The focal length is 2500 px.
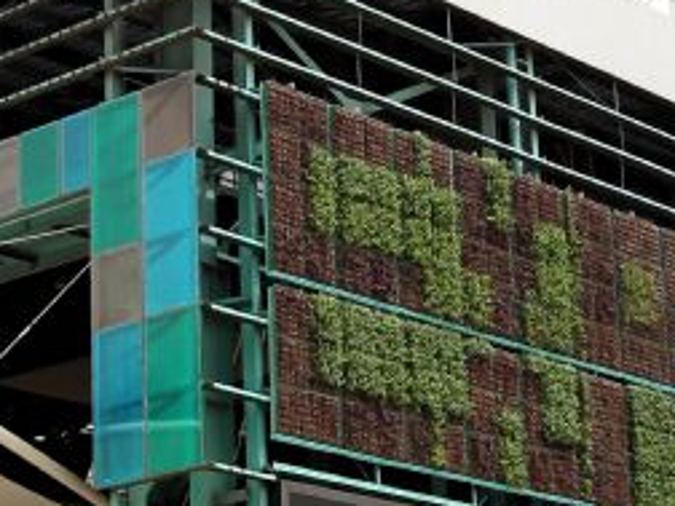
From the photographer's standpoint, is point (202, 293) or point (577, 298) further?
point (577, 298)

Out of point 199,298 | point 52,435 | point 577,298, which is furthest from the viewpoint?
point 52,435

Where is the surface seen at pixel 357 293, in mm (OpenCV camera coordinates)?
(280, 562, 34977)

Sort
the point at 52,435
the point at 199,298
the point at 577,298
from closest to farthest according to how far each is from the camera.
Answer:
the point at 199,298, the point at 577,298, the point at 52,435

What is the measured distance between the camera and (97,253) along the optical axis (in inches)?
1342

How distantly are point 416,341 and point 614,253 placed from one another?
5.72 metres

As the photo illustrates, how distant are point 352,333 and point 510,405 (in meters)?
3.66

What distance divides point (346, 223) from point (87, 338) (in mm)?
9924

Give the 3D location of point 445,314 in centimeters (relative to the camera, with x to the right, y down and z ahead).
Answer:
(157, 89, 3630)

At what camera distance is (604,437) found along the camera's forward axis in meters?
38.5

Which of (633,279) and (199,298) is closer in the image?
(199,298)

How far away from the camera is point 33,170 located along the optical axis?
35.3 meters

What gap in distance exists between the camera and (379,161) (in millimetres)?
35751

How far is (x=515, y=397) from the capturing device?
37079 millimetres

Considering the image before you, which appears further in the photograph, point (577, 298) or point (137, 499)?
point (577, 298)

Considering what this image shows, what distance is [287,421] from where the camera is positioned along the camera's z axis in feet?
108

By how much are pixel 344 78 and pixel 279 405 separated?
8.87 meters

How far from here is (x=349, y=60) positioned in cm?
4071

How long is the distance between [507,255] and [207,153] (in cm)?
620

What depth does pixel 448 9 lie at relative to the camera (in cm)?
3883

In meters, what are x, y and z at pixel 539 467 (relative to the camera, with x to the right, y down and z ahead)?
(3.00, 3.18, 37.25)

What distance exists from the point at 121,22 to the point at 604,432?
9791 millimetres

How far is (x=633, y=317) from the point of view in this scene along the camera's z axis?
40.1 meters
